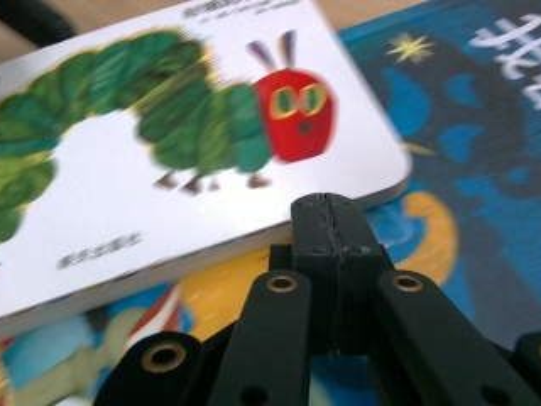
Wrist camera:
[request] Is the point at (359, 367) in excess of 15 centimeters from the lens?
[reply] no
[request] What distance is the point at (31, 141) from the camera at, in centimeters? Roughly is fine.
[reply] I'd say 15 centimeters.
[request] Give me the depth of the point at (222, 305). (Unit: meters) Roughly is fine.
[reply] Approximately 0.11 meters.
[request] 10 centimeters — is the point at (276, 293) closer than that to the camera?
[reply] yes
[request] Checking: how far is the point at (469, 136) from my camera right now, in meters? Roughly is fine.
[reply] About 0.12 meters from the camera.
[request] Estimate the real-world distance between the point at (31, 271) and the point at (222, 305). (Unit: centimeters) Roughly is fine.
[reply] Estimated: 6 centimeters.
